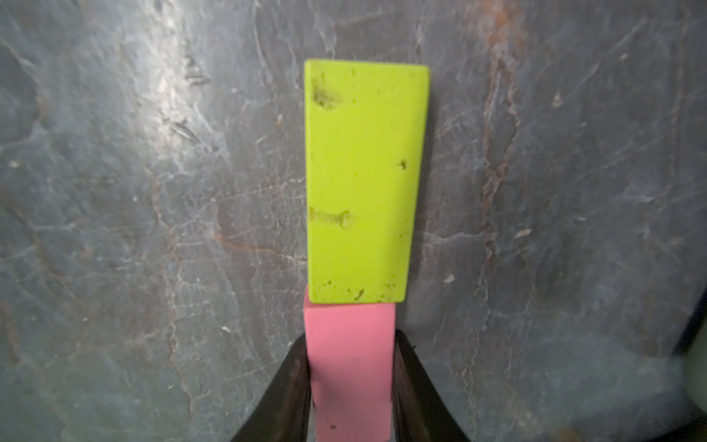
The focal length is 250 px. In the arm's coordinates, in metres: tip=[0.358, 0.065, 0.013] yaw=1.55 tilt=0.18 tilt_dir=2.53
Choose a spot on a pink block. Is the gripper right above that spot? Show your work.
Pink block: at (350, 382)
Spot straight below the gripper: (349, 355)
Gap right in the picture ~ 0.000 m
Gap up in the picture ~ 0.000 m
Picture right, in the arm's axes = (cos(yaw), sin(yaw)) = (cos(1.55), sin(1.55)) = (0.021, 1.000)
Picture up, in the arm's axes = (-sin(yaw), cos(yaw)) = (-1.000, 0.021)
Move = gap right * picture right + gap up * picture up = 0.000 * (0.021, 1.000) + 0.000 * (-1.000, 0.021) = (0.000, 0.000) m
New position = tip + move = (0.358, 0.065) + (0.000, 0.000) = (0.358, 0.065) m
Length of the move = sqrt(0.000**2 + 0.000**2) = 0.000 m
Lined up (within 0.02 m)? 0.000 < 0.02, so yes
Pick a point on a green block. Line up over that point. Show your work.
Green block: at (363, 180)
Spot straight below the gripper: (349, 355)
Gap right in the picture ~ 0.003 m
Gap up in the picture ~ 0.065 m
Picture right, in the arm's axes = (cos(yaw), sin(yaw)) = (cos(1.55), sin(1.55)) = (0.021, 1.000)
Picture up, in the arm's axes = (-sin(yaw), cos(yaw)) = (-1.000, 0.021)
Move = gap right * picture right + gap up * picture up = 0.003 * (0.021, 1.000) + 0.065 * (-1.000, 0.021) = (-0.065, 0.004) m
New position = tip + move = (0.358, 0.065) + (-0.065, 0.004) = (0.293, 0.069) m
Length of the move = sqrt((-0.065)**2 + 0.004**2) = 0.065 m
Lined up already (within 0.02 m)? 0.065 >= 0.02, so no
